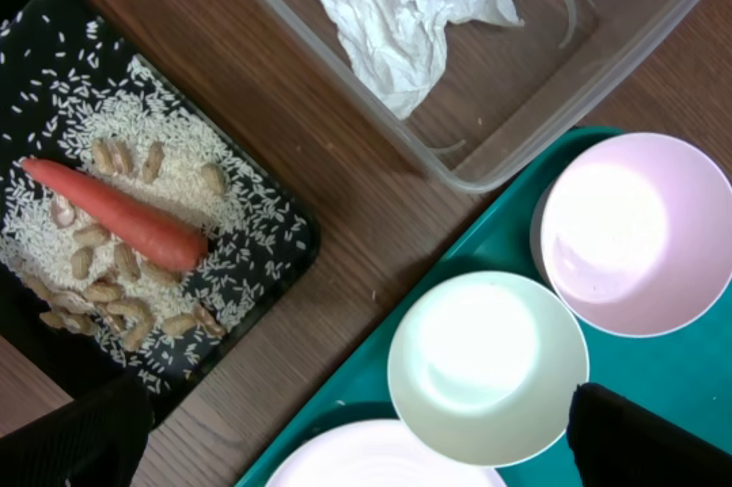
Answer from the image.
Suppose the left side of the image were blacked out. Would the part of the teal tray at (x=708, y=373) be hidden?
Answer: no
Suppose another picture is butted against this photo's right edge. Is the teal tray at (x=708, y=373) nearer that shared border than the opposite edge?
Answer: yes
